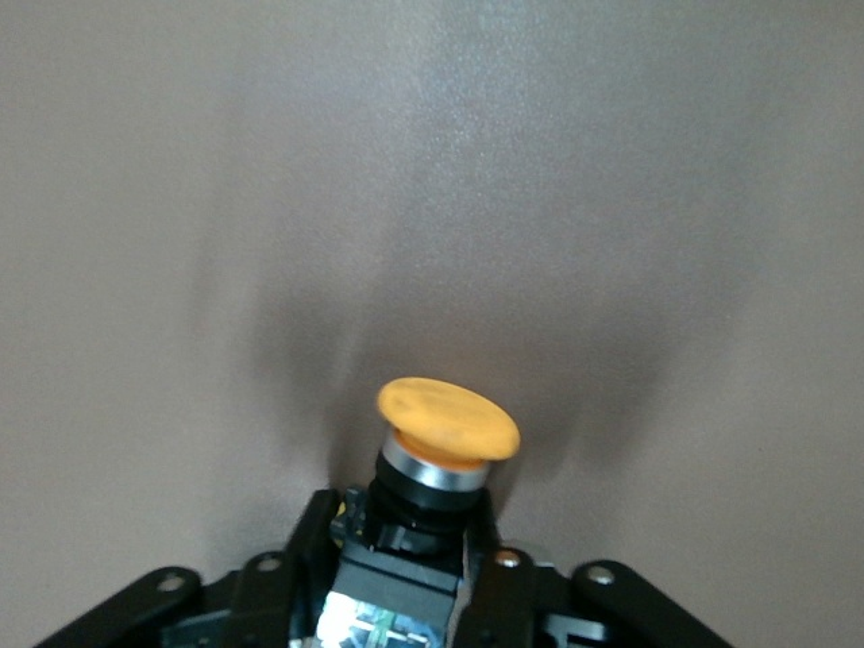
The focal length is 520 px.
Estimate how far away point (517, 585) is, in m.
0.105
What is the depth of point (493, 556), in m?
0.117
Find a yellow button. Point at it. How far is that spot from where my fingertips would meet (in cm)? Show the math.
Where the fingertips would meet: pixel (400, 516), depth ≈ 16.4 cm
Yellow button: pixel (448, 425), depth ≈ 12.7 cm
Ahead = object depth - fingertip depth = 12.7 - 16.4 = -3.7 cm
Right of the fingertips ≈ 1.4 cm
Down from the fingertips ≈ -3.6 cm
Straight-line distance = √(ahead² + right² + down²) = √((-3.7)² + 1.4² + (-3.6)²) = 5.3 cm
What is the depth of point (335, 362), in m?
0.159
